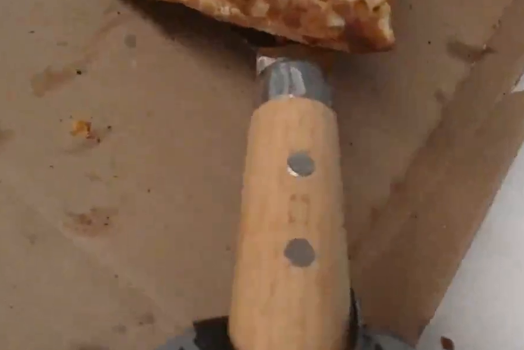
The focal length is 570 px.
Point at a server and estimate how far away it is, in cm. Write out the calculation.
Pixel: (288, 222)
Opposite edges: (232, 347), (351, 349)
Apparent span = sqrt((351 - 232)**2 + (349 - 347)**2) = 119 px
Physical span ~ 2.1 cm
Depth = focal length * physical span / apparent span = 570 * 2.1 / 119 = 10.1 cm
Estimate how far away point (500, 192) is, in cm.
20.0
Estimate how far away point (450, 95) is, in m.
0.21
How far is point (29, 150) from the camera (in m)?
0.17
